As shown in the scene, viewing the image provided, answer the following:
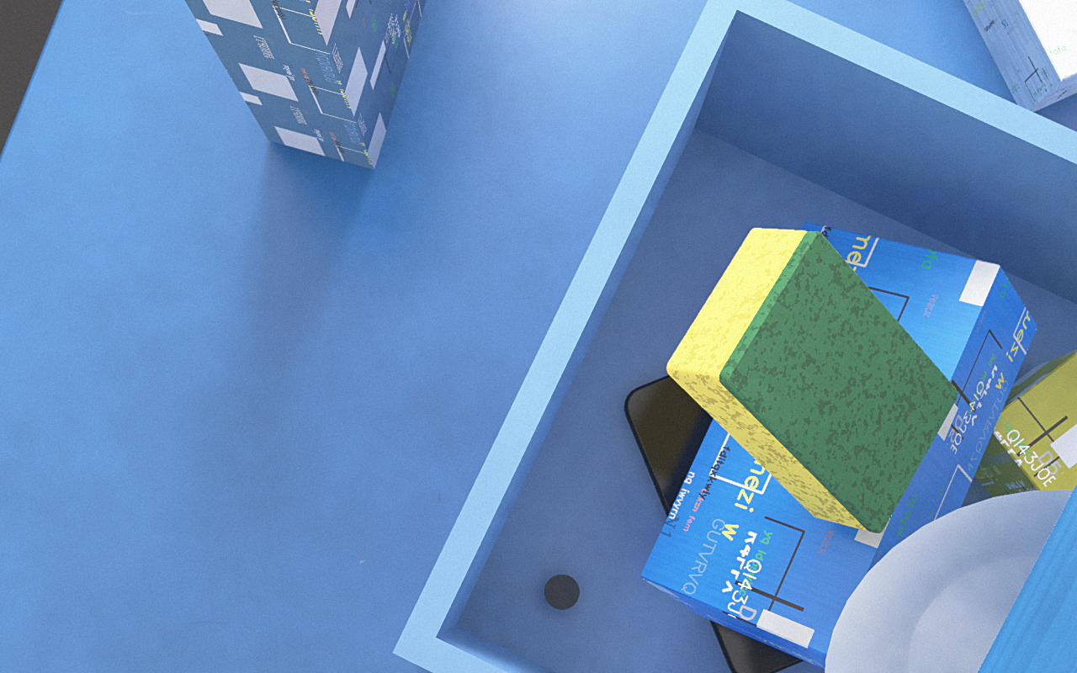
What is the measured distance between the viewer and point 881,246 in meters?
0.692

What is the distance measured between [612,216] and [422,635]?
0.584ft

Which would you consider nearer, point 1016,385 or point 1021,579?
point 1021,579

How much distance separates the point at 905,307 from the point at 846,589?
12.7 centimetres

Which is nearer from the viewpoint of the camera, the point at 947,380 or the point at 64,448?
the point at 947,380

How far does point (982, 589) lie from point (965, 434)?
0.251ft

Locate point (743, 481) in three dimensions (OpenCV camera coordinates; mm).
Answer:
(89, 63, 678)

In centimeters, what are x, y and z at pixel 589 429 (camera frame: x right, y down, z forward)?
(2.5, 4.6, 76.9)

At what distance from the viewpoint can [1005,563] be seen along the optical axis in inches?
24.43

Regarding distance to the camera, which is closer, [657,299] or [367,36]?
[367,36]

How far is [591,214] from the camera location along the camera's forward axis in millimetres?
788

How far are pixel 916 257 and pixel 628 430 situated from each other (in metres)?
0.170

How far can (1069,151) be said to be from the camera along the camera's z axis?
0.619 metres

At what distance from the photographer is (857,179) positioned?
75.3cm

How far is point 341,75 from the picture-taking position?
2.126 feet

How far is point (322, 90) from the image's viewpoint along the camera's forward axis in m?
0.671

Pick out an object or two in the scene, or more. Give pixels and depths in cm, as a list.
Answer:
- cap (561, 591): 74.3 cm

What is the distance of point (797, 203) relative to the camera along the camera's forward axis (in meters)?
0.787
